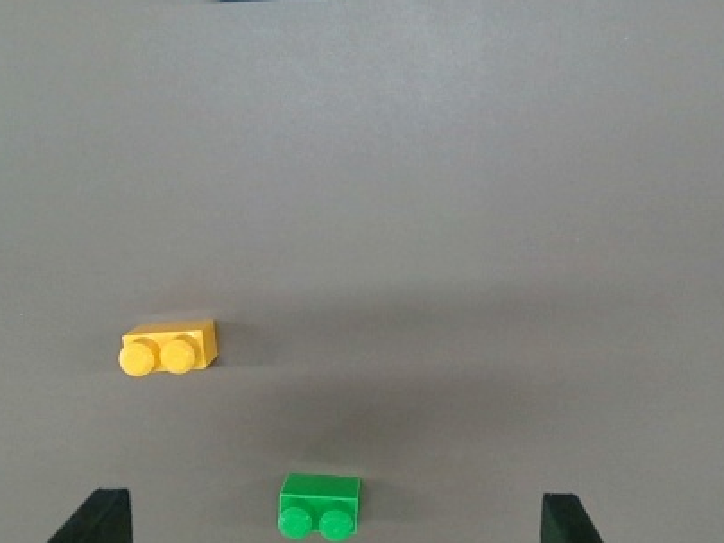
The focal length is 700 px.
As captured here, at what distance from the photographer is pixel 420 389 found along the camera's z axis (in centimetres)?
57.9

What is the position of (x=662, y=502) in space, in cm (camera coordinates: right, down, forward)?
(25.5, 19.6, 58.7)

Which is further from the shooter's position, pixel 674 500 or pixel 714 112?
pixel 674 500

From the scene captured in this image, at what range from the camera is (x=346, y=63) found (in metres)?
0.538

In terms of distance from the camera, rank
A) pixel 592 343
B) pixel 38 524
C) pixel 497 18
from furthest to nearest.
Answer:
pixel 38 524 > pixel 592 343 > pixel 497 18

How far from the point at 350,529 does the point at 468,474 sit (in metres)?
0.111

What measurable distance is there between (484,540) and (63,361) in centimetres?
38.8

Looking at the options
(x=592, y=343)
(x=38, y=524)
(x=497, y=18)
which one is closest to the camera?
(x=497, y=18)

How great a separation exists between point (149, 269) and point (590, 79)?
1.259 ft

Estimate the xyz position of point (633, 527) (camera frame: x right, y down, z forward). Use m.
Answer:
(0.232, 0.219, 0.592)

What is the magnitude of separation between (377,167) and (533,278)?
0.507 ft

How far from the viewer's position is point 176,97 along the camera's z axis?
0.548 metres

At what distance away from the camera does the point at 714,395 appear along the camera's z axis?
22.38 inches

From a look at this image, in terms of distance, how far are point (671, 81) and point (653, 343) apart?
21.0 centimetres

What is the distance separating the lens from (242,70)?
0.542 meters

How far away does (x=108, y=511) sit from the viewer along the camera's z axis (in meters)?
0.140

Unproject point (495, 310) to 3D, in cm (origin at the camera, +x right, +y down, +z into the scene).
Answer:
(10.9, 3.2, 56.5)

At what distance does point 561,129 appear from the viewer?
0.538 meters

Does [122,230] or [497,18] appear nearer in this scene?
[497,18]

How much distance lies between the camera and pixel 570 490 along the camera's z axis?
1.931ft

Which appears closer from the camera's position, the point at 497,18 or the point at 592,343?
the point at 497,18

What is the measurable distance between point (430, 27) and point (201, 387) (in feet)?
1.137

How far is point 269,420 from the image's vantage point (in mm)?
590
